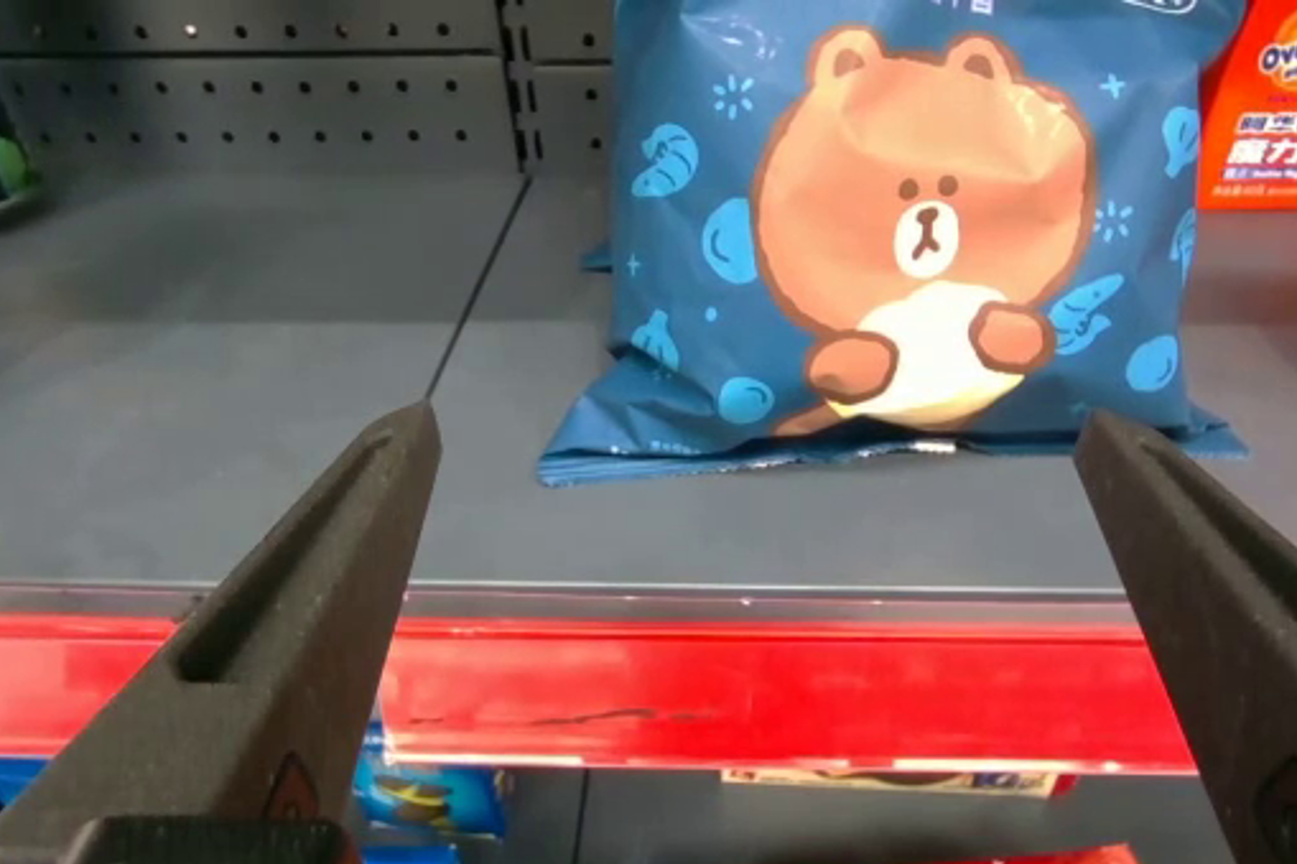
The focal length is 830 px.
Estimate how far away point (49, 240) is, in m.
0.391
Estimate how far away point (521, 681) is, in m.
0.219
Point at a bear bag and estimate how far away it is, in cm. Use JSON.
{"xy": [916, 230], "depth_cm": 20.8}
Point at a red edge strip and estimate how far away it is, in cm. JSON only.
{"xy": [783, 676], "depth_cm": 21.5}
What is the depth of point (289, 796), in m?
0.077
